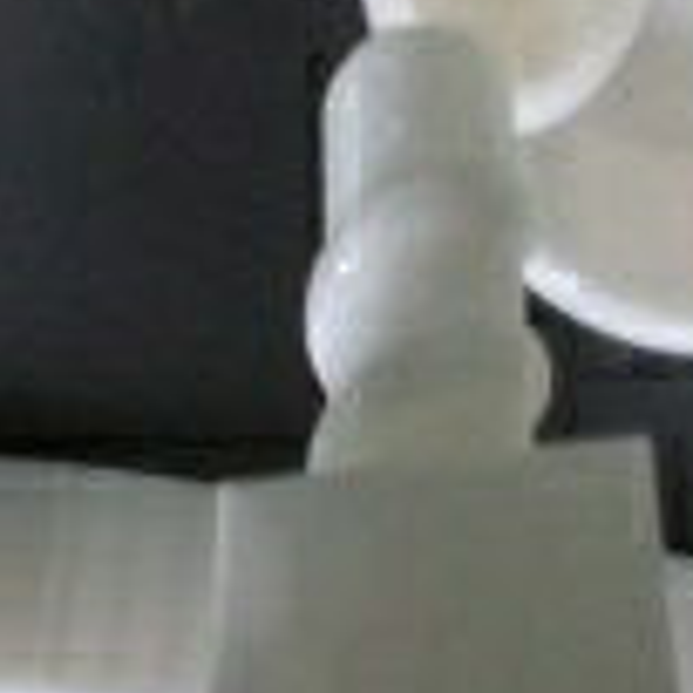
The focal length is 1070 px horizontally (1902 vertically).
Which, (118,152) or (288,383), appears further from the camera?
(288,383)

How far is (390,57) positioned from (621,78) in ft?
0.224

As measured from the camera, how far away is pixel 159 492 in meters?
0.213

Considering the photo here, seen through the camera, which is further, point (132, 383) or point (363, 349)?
point (132, 383)

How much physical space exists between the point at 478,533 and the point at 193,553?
13.6 cm

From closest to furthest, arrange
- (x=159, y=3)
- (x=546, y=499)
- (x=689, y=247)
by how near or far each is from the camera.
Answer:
1. (x=546, y=499)
2. (x=689, y=247)
3. (x=159, y=3)

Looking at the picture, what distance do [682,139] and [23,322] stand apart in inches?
4.61

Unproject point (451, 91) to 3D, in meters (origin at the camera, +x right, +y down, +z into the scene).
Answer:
(0.009, -0.012, 0.091)

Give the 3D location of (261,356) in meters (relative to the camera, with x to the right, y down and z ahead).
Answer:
(-0.016, 0.001, 0.198)

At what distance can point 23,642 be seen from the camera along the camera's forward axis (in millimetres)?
199

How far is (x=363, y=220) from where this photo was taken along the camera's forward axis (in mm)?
90

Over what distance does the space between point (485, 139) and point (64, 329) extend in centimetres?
12.4

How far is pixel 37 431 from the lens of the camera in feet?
0.690

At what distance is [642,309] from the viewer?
142 millimetres

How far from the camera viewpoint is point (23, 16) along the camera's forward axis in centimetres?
16.9

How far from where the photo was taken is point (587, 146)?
0.485ft

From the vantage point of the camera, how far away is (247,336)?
19.6 centimetres

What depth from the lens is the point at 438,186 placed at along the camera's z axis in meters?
0.089

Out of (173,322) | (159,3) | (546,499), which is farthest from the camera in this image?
(173,322)

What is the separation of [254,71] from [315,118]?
11 millimetres

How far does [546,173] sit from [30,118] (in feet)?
0.282

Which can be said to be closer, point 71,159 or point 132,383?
point 71,159

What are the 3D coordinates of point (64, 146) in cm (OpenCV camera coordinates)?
(-4.7, -1.9, 18.0)
